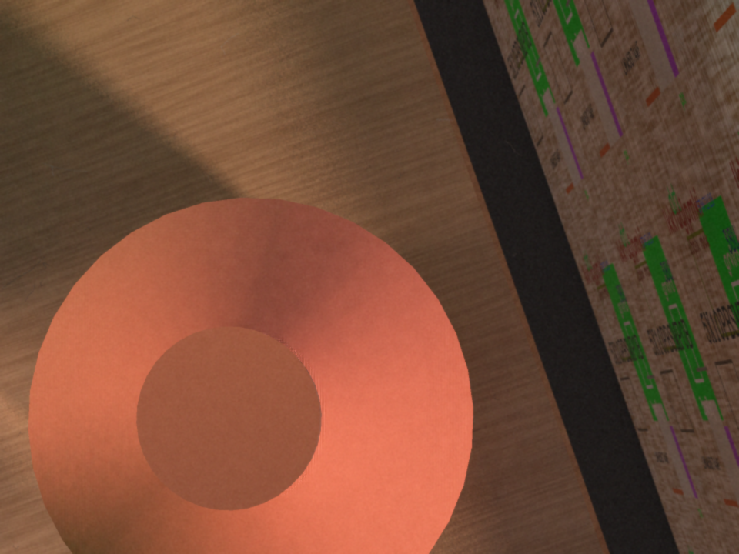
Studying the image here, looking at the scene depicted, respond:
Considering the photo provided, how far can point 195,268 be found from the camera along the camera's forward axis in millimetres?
424

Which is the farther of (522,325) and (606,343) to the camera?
(606,343)

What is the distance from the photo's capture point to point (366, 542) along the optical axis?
0.426 meters

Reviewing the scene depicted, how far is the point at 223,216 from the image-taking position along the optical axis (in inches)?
17.47

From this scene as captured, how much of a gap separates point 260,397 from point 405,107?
326mm

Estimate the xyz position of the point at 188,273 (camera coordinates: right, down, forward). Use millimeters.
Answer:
(-34, -1, 422)

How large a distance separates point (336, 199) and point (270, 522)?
29.2 centimetres

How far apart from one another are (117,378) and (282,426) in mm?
51

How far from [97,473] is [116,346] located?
0.079ft

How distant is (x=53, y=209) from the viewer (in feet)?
2.246

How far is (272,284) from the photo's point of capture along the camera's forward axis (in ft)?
1.362

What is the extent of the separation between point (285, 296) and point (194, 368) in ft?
0.146

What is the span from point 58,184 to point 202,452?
32.7 centimetres

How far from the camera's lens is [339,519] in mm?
413

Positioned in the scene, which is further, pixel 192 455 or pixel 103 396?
pixel 103 396

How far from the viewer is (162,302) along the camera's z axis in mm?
416

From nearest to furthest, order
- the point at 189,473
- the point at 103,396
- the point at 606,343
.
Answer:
the point at 189,473 < the point at 103,396 < the point at 606,343

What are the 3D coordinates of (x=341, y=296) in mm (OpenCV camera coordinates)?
(-5, 4, 422)

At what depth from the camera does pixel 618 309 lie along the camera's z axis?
4.142 ft

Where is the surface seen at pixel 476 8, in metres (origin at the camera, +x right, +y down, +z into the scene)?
(0.065, -0.165, 1.391)

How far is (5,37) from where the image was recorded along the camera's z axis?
688mm

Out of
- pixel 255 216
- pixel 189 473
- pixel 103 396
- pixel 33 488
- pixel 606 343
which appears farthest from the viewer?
pixel 606 343
